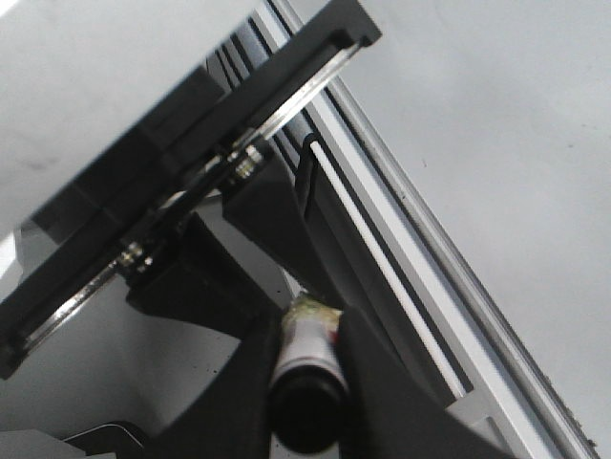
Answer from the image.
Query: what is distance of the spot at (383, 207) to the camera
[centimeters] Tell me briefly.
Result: That's 40.0 cm.
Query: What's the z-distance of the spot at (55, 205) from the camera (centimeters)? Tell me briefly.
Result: Estimated at 12.9 cm.
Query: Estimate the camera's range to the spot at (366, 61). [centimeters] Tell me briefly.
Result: Around 36.1 cm.
